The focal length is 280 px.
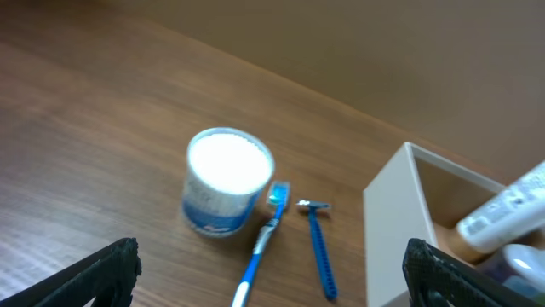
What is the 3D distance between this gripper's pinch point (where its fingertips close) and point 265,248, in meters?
0.208

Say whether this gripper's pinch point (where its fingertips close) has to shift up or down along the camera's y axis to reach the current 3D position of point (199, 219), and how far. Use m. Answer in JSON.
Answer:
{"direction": "down", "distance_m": 0.029}

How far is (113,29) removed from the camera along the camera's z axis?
1.713 feet

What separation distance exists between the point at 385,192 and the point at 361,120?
0.896 ft

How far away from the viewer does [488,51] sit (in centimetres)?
51.4

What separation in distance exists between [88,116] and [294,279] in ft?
1.028

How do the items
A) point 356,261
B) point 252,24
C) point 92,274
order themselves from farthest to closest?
1. point 252,24
2. point 356,261
3. point 92,274

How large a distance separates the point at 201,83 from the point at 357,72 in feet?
1.056

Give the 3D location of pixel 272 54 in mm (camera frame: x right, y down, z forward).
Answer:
(-1, -215, 595)

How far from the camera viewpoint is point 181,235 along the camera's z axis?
27.2cm

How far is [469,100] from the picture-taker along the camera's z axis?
56.8 centimetres

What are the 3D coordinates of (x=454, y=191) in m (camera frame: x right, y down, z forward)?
(0.249, 0.051, 0.377)

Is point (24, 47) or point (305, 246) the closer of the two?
point (305, 246)

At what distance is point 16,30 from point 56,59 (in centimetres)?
9.1

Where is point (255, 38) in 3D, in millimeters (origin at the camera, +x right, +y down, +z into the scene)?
(-37, -244, 585)

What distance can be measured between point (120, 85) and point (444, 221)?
52.5 cm

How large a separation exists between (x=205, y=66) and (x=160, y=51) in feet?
0.287

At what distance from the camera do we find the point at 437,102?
584 mm

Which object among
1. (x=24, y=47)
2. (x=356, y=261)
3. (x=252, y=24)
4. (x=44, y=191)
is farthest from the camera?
(x=252, y=24)

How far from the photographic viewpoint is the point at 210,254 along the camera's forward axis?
0.269 metres

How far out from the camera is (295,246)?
30.7cm

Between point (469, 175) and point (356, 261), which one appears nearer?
point (356, 261)

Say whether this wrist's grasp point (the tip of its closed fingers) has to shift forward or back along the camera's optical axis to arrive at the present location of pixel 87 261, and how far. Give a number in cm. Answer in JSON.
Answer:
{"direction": "back", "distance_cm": 2.1}

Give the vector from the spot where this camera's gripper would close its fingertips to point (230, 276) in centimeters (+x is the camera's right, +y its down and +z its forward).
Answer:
(-3.9, 8.1, 16.4)

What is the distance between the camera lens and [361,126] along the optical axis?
1.882 ft

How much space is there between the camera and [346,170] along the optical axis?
0.444 m
